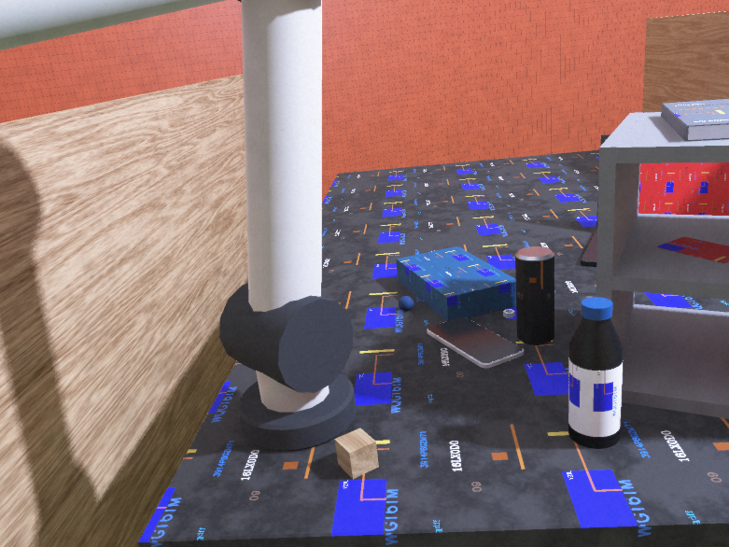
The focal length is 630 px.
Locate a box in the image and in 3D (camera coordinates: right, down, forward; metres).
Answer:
[456, 283], at (0.152, 0.016, 1.045)

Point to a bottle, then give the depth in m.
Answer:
(595, 377), 0.646 m

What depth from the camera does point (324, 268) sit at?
1.323 metres

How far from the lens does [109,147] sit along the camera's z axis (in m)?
1.159

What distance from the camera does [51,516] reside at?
0.906 meters

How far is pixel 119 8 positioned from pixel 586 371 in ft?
1.807

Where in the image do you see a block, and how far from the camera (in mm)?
(357, 453), 663 mm

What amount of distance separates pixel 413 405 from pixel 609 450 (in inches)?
9.19

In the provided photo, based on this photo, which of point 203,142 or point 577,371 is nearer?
point 577,371

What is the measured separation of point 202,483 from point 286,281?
237mm

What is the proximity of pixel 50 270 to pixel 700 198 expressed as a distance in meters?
1.182

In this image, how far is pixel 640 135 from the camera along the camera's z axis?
27.79 inches

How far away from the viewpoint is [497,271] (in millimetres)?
1078

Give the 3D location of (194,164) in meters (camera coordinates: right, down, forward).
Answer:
(-0.425, -0.272, 1.589)

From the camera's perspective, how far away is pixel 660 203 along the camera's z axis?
128.7 cm

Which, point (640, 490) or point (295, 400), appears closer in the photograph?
point (640, 490)

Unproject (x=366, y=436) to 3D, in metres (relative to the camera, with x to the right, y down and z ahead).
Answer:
(0.002, 0.176, 0.683)

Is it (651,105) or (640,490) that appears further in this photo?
(651,105)

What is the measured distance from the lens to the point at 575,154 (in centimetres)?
218.2

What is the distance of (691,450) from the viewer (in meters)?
0.656

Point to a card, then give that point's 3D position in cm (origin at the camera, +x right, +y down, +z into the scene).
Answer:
(702,249), at (40.0, -2.8, 75.1)
